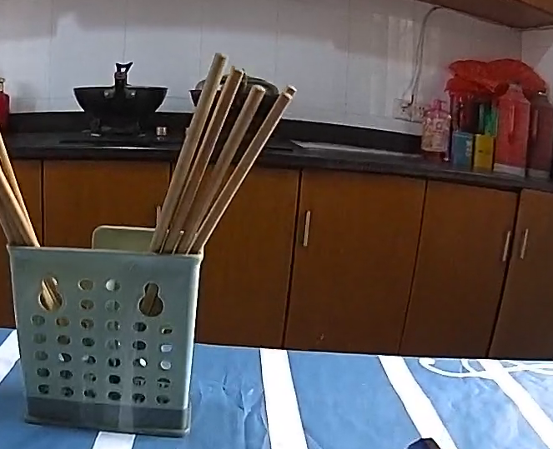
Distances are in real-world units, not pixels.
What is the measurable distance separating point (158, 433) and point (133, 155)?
1139mm

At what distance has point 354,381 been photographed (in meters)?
0.464

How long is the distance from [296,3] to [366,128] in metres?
0.568

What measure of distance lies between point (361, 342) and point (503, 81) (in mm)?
1164

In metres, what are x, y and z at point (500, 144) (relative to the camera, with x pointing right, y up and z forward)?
(0.862, 0.324, 1.828)

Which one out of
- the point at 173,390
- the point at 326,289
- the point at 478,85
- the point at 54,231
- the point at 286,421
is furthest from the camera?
the point at 478,85

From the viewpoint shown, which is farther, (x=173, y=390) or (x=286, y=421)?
(x=286, y=421)

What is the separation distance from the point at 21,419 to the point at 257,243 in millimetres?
1175

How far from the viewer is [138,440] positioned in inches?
13.05

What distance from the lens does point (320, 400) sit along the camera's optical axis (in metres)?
0.424

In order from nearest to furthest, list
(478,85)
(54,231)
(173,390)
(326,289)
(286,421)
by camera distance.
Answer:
(173,390)
(286,421)
(54,231)
(326,289)
(478,85)

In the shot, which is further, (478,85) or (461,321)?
(478,85)

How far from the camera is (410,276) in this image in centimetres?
160.0

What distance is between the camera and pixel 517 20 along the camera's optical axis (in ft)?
6.383

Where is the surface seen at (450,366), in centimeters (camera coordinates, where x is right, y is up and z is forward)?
(19.3, -14.6, 52.3)

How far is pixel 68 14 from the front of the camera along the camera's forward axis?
1757 mm

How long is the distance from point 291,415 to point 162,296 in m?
0.156

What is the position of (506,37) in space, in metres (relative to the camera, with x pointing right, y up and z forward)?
(1.071, 0.871, 2.086)

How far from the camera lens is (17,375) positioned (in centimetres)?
38.9

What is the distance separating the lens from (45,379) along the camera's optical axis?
0.325 m

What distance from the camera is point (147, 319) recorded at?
12.68 inches

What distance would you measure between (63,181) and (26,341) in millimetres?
1138

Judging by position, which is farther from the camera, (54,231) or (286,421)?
(54,231)
